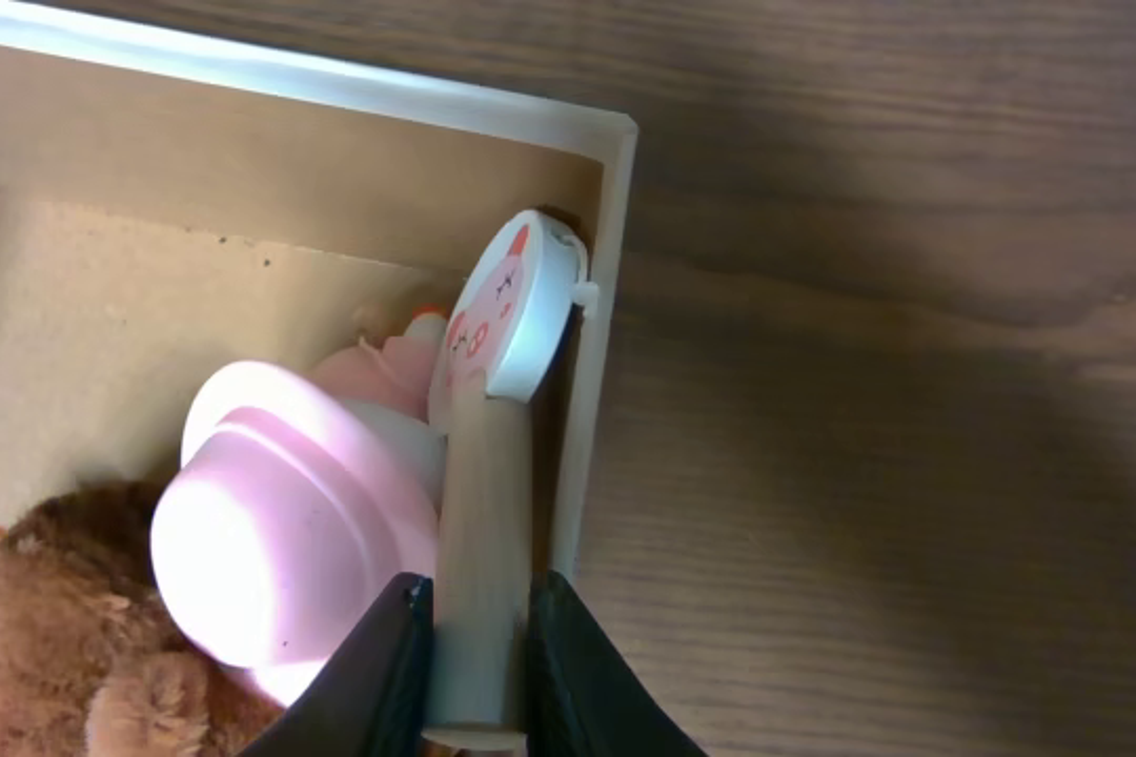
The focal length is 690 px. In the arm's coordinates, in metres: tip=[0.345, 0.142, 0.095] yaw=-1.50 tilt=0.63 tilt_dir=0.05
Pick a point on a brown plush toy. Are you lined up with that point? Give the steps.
Brown plush toy: pixel (66, 676)
Where the gripper would land if lowered straight down: (472, 626)
Error right in the picture ≈ -0.075 m
Error up in the picture ≈ -0.015 m
Picture right, in the arm's axes = (cos(yaw), sin(yaw)) = (cos(-1.50), sin(-1.50)) = (0.071, -0.997)
Picture up, in the arm's axes = (-sin(yaw), cos(yaw)) = (0.997, 0.071)
Move = error right * picture right + error up * picture up = -0.075 * (0.071, -0.997) + (-0.015) * (0.997, 0.071) = (-0.020, 0.074) m
Target = tip + move = (0.345, 0.142) + (-0.020, 0.074) = (0.325, 0.216) m
Distance to move = sqrt((-0.020)^2 + 0.074^2) = 0.077 m
Lined up (within 0.02 m)? 0.077 >= 0.02, so no
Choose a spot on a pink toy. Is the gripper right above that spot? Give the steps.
Pink toy: pixel (295, 518)
Where the gripper would land if lowered straight down: (472, 626)
Error right in the picture ≈ -0.028 m
Error up in the picture ≈ 0.014 m
Picture right, in the arm's axes = (cos(yaw), sin(yaw)) = (cos(-1.50), sin(-1.50)) = (0.071, -0.997)
Picture up, in the arm's axes = (-sin(yaw), cos(yaw)) = (0.997, 0.071)
Move = error right * picture right + error up * picture up = -0.028 * (0.071, -0.997) + 0.014 * (0.997, 0.071) = (0.012, 0.029) m
Target = tip + move = (0.345, 0.142) + (0.012, 0.029) = (0.357, 0.171) m
Distance to move = sqrt(0.012^2 + 0.029^2) = 0.031 m
Lined up (within 0.02 m)? 0.031 >= 0.02, so no
